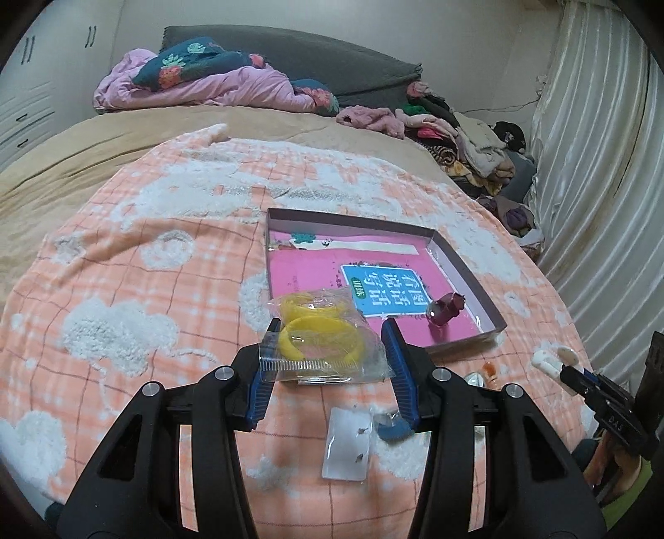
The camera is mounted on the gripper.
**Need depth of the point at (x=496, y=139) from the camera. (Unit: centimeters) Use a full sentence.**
Relative to the camera, the point at (x=496, y=139) sits at a depth of 152.2 centimeters.

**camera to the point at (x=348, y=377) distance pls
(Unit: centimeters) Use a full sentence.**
The distance from the camera to the point at (x=348, y=377) is 8.9 centimeters.

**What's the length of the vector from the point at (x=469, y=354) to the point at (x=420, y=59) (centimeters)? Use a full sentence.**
The distance separating the point at (x=469, y=354) and the point at (x=420, y=59) is roughly 234.0 centimeters.

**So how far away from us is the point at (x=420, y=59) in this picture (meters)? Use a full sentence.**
The z-distance from the camera to the point at (x=420, y=59) is 1.560 meters.

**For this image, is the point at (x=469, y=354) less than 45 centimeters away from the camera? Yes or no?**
Yes.

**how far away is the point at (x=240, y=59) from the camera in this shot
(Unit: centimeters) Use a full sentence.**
The estimated depth of the point at (x=240, y=59) from the camera is 108.5 centimeters.

